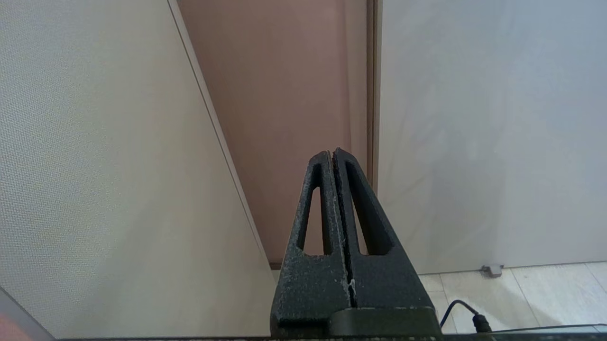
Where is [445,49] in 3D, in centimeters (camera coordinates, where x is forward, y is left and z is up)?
(51.9, -23.8, 21.3)

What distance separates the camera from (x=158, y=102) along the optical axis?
1.271 feet

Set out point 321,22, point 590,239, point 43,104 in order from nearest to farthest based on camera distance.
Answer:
point 43,104
point 321,22
point 590,239

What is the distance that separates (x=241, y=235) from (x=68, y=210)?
37.6cm

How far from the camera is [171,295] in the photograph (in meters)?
0.378

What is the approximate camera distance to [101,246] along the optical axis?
0.924ft

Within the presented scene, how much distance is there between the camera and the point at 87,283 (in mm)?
264

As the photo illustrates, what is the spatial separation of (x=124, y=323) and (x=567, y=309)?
944mm

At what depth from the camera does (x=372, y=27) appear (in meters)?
0.534

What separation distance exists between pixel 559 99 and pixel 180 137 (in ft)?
2.163

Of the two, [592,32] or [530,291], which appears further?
[530,291]

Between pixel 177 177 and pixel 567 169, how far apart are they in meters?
0.769

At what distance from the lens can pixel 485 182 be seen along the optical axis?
27.08 inches

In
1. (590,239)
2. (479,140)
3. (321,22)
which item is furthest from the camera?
(590,239)

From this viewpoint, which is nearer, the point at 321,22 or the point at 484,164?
the point at 321,22

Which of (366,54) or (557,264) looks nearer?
(366,54)

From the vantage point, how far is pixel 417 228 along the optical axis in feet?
2.631

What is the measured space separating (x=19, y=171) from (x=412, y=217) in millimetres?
742

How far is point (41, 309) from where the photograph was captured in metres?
0.225

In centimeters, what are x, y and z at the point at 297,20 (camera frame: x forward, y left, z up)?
(51.1, 1.1, 25.7)

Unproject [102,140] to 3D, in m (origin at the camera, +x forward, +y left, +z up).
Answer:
(0.294, 0.194, 0.033)

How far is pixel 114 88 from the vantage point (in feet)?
1.029

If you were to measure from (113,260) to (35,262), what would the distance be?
7.4cm
